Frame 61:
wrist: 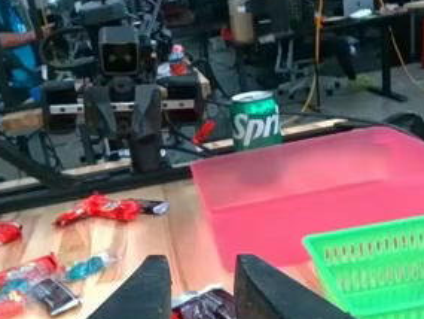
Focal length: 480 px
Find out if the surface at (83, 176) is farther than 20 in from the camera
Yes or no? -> Yes
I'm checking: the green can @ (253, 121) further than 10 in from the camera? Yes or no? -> Yes
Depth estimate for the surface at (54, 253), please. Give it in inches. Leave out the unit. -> 22.1
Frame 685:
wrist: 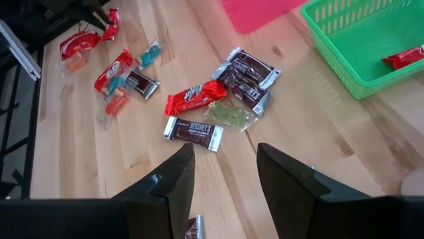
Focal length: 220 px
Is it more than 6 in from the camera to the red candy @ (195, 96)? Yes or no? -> Yes
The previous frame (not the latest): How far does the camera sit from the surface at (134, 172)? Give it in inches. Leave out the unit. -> 30.0
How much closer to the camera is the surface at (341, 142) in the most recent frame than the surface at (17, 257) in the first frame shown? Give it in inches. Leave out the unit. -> 13.9
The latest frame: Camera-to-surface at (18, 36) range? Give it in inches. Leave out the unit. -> 19.6
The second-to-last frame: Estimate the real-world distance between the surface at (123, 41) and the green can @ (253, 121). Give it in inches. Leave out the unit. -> 7.7
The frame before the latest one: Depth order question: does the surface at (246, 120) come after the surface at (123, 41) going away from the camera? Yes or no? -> Yes
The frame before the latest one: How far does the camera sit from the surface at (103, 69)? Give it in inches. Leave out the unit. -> 22.0
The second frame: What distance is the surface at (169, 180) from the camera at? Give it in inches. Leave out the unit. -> 2.6
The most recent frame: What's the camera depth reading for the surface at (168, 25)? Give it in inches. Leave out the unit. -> 15.2
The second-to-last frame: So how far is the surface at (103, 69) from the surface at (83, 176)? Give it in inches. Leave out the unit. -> 10.6
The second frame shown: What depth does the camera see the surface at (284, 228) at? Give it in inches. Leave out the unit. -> 3.1
